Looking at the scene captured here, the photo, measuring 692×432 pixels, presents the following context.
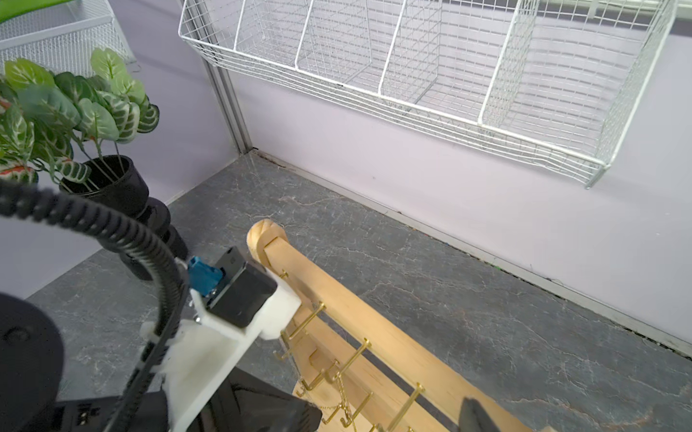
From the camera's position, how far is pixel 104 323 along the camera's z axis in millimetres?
543

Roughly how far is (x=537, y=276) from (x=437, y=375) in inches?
17.63

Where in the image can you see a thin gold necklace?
[342,398]

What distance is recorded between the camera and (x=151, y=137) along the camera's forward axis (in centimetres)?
71.6

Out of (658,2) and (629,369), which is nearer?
(658,2)

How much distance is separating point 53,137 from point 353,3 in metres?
0.411

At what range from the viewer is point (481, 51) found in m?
0.404

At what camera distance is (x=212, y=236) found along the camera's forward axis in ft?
2.149

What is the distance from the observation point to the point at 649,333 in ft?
1.414

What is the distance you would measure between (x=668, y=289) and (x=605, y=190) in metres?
0.161

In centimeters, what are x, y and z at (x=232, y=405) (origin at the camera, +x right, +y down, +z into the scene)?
(-6.6, 10.6, 19.5)

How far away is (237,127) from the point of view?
33.46 inches

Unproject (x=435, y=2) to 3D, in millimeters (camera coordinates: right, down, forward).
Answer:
(111, -242, 400)

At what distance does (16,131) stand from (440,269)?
57.0 cm

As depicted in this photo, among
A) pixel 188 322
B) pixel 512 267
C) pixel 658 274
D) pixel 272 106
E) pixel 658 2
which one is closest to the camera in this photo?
pixel 188 322

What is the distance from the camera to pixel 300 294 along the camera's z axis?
22.5cm

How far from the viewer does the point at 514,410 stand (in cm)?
38.2

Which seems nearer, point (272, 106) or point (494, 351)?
point (494, 351)
